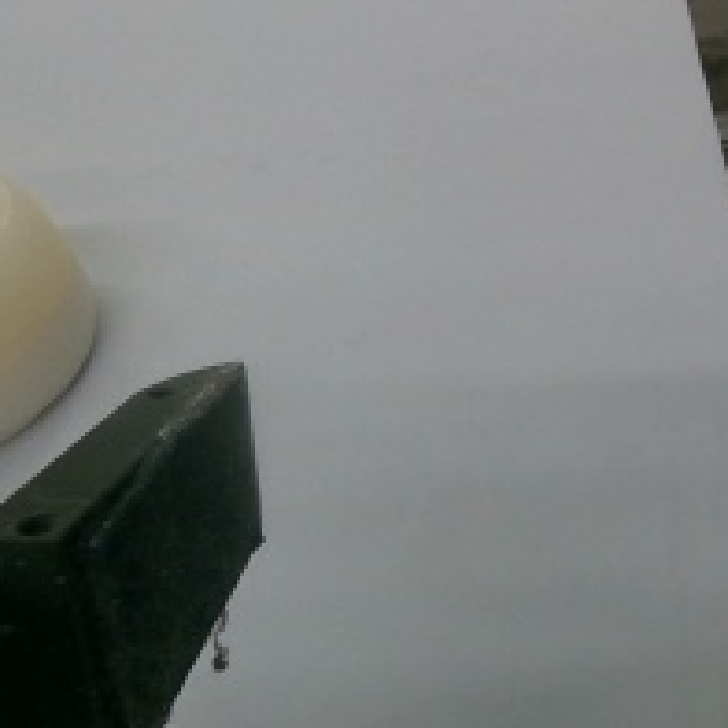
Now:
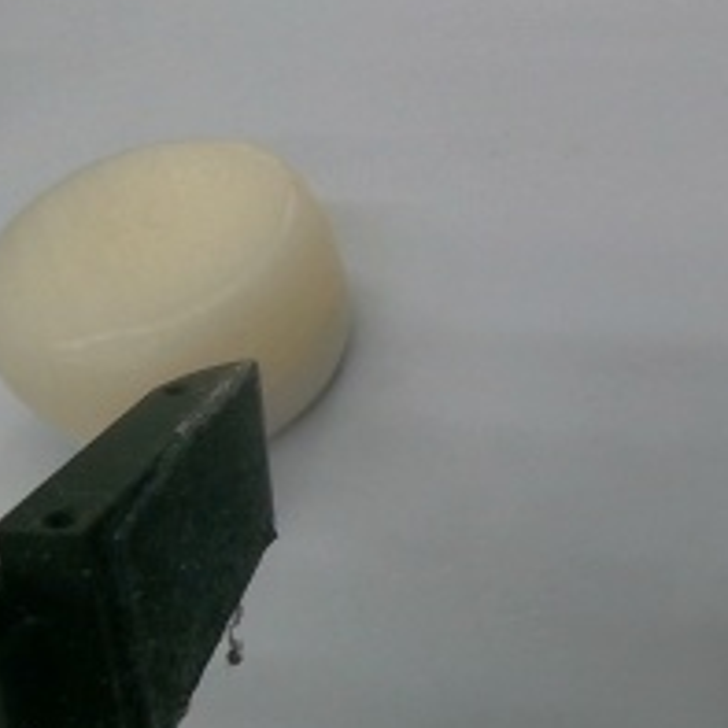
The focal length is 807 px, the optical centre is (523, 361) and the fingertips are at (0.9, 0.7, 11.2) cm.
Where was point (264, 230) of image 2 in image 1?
out of view
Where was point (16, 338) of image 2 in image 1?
out of view
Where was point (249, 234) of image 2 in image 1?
out of view
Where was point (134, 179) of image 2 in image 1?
out of view
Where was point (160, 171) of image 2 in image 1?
out of view
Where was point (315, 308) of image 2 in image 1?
[32, 308]
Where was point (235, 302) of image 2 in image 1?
out of view
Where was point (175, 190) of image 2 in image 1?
out of view
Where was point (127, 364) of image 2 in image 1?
out of view
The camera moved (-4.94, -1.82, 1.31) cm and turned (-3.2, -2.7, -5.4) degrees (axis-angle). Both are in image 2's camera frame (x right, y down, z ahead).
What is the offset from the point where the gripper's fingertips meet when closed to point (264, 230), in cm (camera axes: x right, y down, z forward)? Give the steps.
Same point in image 1: out of view, so can't triangulate
Estimated depth ≈ 14.4 cm
Right of the camera = (x - centre x) * depth / focal length = (264 - 523) * 14.4 / 807 = -4.6 cm
Down from the camera = (y - centre y) * depth / focal length = (230 - 361) * 14.4 / 807 = -2.3 cm
Offset = (right, down, depth) - fingertips = (-4.6, -2.3, 14.4) - (0.9, 0.7, 11.2) = (-5.5, -3.0, 3.2) cm
Between the fingers? no
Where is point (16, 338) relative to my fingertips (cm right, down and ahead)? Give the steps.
Same point in image 1: out of view, so can't triangulate
Estimated depth ≈ 13.5 cm
Right of the camera = (x - centre x) * depth / focal length = (16 - 523) * 13.5 / 807 = -8.5 cm
Down from the camera = (y - centre y) * depth / focal length = (338 - 361) * 13.5 / 807 = -0.4 cm
Offset = (right, down, depth) - fingertips = (-8.5, -0.4, 13.5) - (0.9, 0.7, 11.2) = (-9.4, -1.1, 2.3) cm
Between the fingers? no
